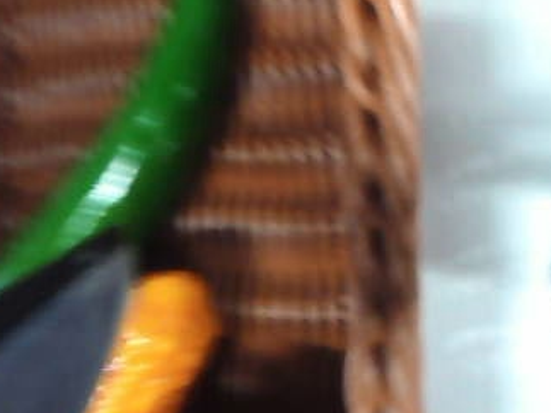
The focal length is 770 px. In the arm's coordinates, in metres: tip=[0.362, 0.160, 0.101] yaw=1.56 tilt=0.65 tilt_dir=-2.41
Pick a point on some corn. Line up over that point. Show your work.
Corn: at (135, 376)
Going straight down, the gripper lands at: (367, 242)
Error right in the picture ≈ -0.062 m
Error up in the picture ≈ -0.034 m
Picture right, in the arm's axes = (cos(yaw), sin(yaw)) = (cos(1.56), sin(1.56)) = (0.011, 1.000)
Picture up, in the arm's axes = (-sin(yaw), cos(yaw)) = (-1.000, 0.011)
Move = error right * picture right + error up * picture up = -0.062 * (0.011, 1.000) + (-0.034) * (-1.000, 0.011) = (0.033, -0.062) m
New position = tip + move = (0.362, 0.160) + (0.033, -0.062) = (0.395, 0.098) m
Distance to move = sqrt(0.033^2 + (-0.062)^2) = 0.070 m
Lined up before moving (within 0.02 m)? 0.070 >= 0.02, so no
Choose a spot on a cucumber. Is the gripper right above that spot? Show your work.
Cucumber: at (152, 120)
Going straight down, the gripper lands at: (367, 242)
Error right in the picture ≈ -0.069 m
Error up in the picture ≈ 0.025 m
Picture right, in the arm's axes = (cos(yaw), sin(yaw)) = (cos(1.56), sin(1.56)) = (0.011, 1.000)
Picture up, in the arm's axes = (-sin(yaw), cos(yaw)) = (-1.000, 0.011)
Move = error right * picture right + error up * picture up = -0.069 * (0.011, 1.000) + 0.025 * (-1.000, 0.011) = (-0.026, -0.069) m
New position = tip + move = (0.362, 0.160) + (-0.026, -0.069) = (0.336, 0.091) m
Distance to move = sqrt((-0.026)^2 + (-0.069)^2) = 0.074 m
Lined up (within 0.02 m)? 0.074 >= 0.02, so no
